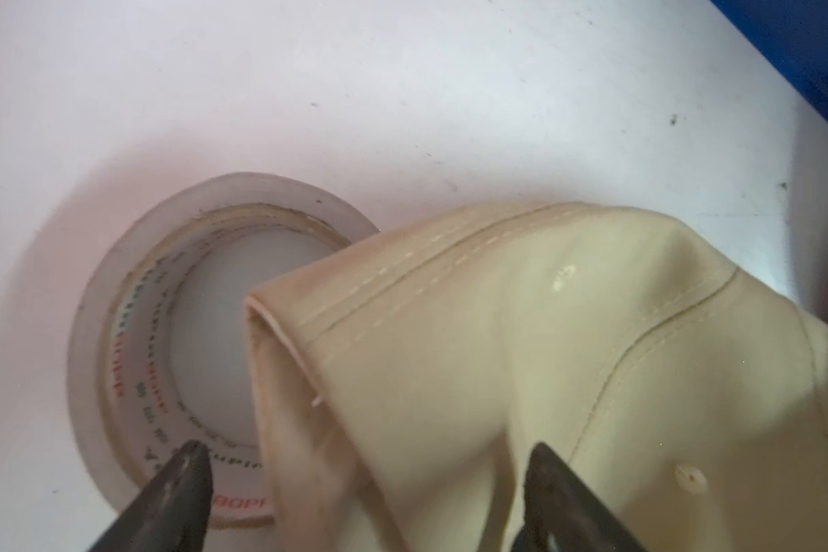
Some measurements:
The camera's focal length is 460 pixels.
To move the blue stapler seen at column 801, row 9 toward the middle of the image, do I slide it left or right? left
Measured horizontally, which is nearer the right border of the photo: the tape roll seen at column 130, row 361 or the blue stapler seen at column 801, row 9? the blue stapler
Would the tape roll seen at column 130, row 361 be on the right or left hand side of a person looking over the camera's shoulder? left
